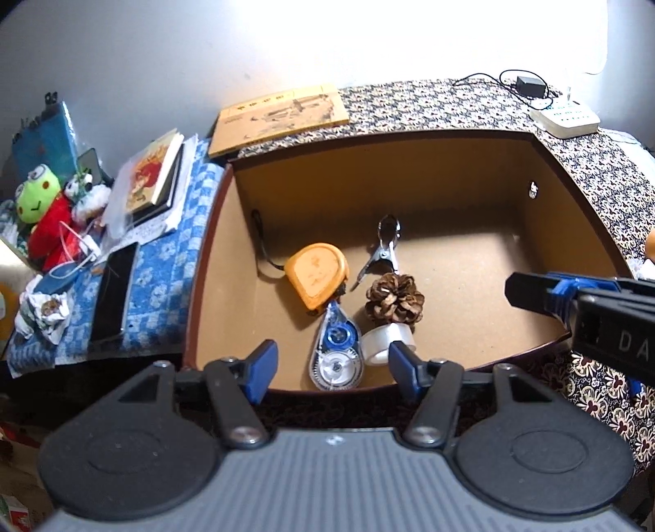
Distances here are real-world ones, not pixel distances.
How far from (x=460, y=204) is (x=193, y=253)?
340 mm

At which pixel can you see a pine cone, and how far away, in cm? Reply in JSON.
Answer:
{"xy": [395, 299], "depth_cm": 24.1}

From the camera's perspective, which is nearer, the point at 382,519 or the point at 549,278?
the point at 382,519

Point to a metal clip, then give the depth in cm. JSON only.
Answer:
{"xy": [383, 252], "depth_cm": 29.8}

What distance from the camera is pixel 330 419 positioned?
23.2cm

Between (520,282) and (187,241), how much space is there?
1.301 feet

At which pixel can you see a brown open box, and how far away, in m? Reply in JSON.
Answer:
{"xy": [529, 139], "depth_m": 0.249}

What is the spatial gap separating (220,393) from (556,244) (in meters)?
0.31

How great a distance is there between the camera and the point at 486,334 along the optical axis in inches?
9.88

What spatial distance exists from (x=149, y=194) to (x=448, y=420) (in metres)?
0.53

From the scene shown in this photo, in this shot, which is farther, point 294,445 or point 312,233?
point 312,233

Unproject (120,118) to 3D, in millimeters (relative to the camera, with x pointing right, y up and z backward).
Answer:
(-486, 345, -491)

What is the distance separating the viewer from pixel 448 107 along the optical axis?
480mm

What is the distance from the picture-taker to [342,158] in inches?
10.84

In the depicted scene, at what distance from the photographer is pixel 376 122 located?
1.523ft

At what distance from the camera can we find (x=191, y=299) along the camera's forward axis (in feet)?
0.61

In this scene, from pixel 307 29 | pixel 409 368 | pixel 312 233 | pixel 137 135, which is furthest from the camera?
pixel 137 135

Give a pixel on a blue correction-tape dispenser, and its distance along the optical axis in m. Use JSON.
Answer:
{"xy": [337, 354], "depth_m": 0.252}

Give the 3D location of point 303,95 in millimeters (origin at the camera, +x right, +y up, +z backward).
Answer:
(-67, 351, -533)

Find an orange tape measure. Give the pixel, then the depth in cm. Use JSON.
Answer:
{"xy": [317, 274], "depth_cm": 28.4}

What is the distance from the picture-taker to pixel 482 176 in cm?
29.4

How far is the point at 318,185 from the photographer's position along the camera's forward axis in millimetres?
298

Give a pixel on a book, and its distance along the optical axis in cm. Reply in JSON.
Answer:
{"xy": [283, 117], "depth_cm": 49.6}
